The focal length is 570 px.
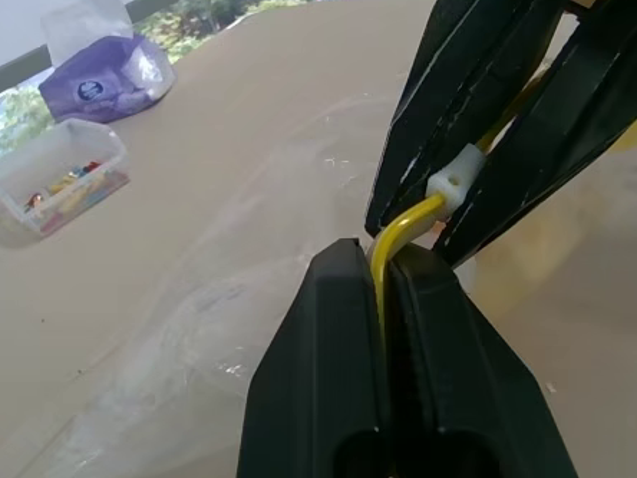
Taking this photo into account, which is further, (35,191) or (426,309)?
(35,191)

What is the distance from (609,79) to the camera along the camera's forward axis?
9.6 cm

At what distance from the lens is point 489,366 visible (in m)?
0.066

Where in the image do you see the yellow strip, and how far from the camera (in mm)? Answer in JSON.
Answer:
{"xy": [390, 240], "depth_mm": 90}

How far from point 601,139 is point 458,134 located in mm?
25

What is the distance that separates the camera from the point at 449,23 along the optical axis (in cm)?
10.0

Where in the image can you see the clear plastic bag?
(217, 339)

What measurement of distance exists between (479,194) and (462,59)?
25 millimetres

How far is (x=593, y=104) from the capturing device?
0.096 m

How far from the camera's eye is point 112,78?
481 mm

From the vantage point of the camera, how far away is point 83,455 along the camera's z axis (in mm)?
218

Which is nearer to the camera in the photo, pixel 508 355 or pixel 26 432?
pixel 508 355

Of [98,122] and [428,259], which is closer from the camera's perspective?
[428,259]

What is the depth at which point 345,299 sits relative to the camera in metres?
0.074

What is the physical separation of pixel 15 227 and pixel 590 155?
1.407 ft

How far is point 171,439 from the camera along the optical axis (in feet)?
0.695

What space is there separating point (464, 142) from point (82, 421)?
0.664ft

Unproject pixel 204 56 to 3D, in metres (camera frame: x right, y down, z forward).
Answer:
(-0.129, -0.207, 0.635)

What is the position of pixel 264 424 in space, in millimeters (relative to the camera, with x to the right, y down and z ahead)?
(-6, 20, 63)
